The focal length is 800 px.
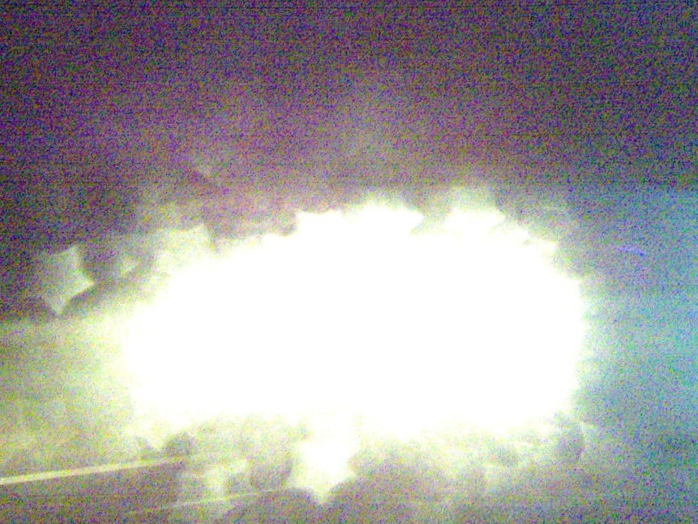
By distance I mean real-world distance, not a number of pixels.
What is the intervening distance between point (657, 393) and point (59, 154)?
364 inches

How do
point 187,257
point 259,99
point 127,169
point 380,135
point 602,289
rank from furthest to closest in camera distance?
point 259,99 > point 380,135 > point 127,169 > point 187,257 > point 602,289

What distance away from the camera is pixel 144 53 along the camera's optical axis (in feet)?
49.2

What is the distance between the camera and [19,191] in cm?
1069

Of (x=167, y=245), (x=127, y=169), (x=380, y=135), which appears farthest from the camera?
(x=380, y=135)

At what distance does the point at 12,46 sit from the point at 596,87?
14.7 meters

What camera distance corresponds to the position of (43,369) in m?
7.91

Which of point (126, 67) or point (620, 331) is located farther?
point (126, 67)

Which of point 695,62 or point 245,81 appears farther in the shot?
point 695,62

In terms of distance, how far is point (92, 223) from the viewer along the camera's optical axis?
10.9 metres

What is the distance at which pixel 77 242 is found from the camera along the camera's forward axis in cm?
1043

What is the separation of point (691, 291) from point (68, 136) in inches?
376

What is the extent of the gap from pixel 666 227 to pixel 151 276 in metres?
6.78

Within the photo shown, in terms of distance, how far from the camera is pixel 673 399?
16.5ft

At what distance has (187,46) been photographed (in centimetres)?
1395

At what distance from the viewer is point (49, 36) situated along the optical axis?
14.2 metres

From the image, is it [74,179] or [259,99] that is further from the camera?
[259,99]

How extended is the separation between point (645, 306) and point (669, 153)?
1371 cm

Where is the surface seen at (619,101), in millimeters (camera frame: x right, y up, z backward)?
(5400, 3098, -16231)

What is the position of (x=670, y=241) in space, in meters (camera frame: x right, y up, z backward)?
(1.98, 0.13, -5.04)

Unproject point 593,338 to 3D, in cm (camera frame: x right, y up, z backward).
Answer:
(138, -42, -465)

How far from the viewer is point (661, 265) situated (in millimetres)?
4912

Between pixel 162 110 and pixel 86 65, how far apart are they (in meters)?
1.40
